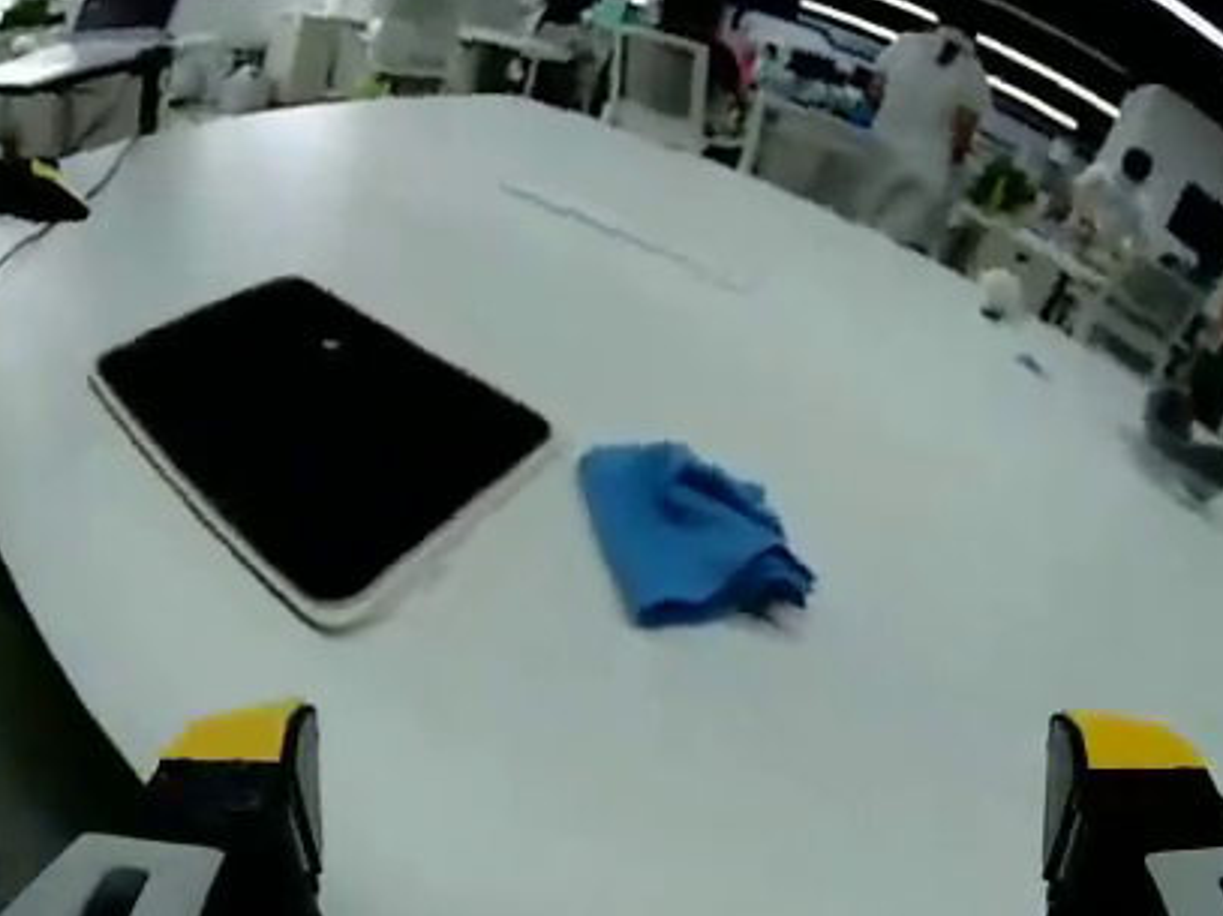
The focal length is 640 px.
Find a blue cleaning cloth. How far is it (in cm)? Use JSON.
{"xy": [692, 542], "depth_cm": 27.0}
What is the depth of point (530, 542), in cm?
26.3
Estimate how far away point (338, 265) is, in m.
0.41
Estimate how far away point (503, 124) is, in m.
0.95
